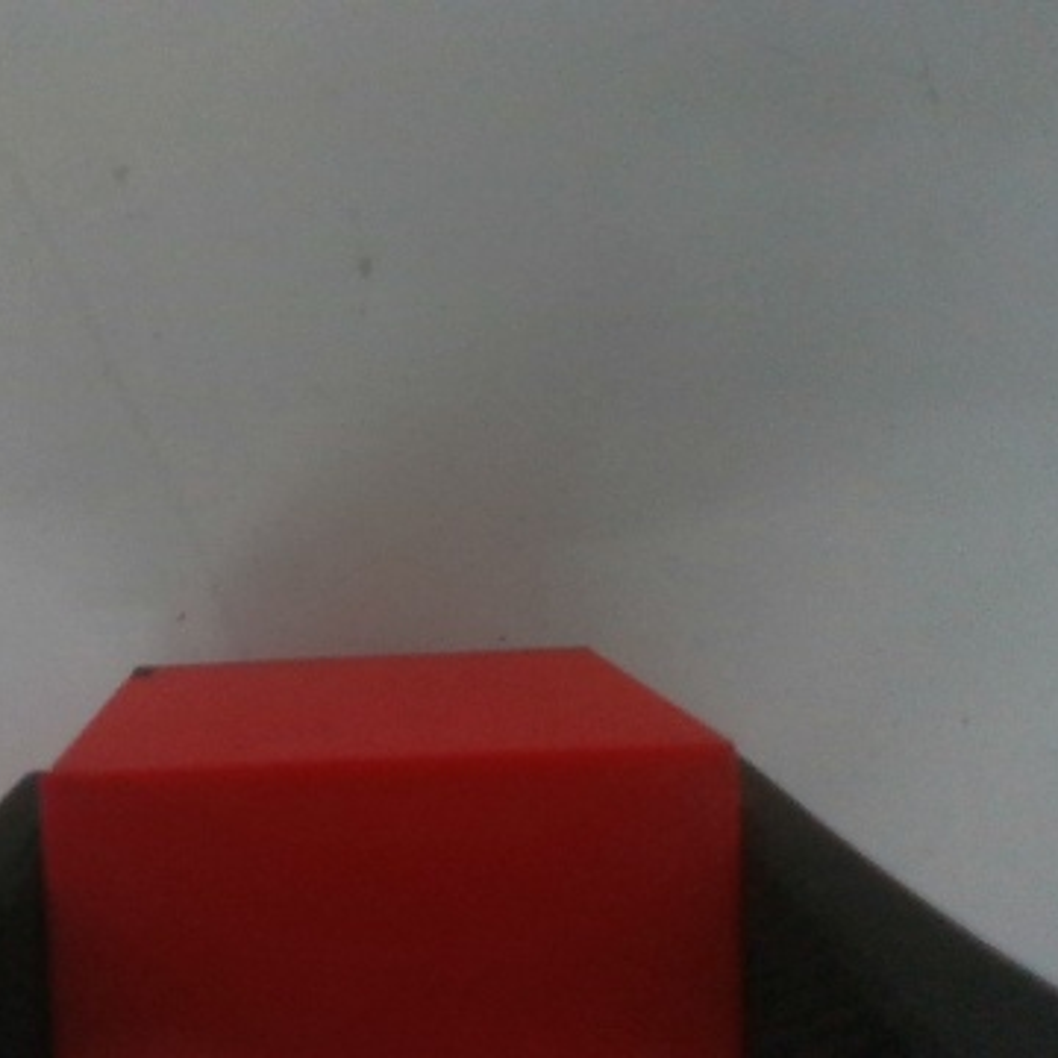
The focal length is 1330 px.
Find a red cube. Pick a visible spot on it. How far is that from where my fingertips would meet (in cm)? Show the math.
Where the fingertips would meet: at (383, 876), depth: about 11.9 cm
Red cube: at (389, 850), depth: about 10.3 cm
Forward = object depth - fingertip depth = 10.3 - 11.9 = -1.6 cm
Right of the fingertips: about 0.0 cm
Down from the fingertips: about -0.6 cm
Straight-line distance = sqrt(forward^2 + right^2 + down^2) = sqrt((-1.6)^2 + 0.0^2 + (-0.6)^2) = 1.7 cm
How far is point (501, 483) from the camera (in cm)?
16.7
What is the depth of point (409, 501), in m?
0.166
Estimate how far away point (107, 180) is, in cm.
16.2
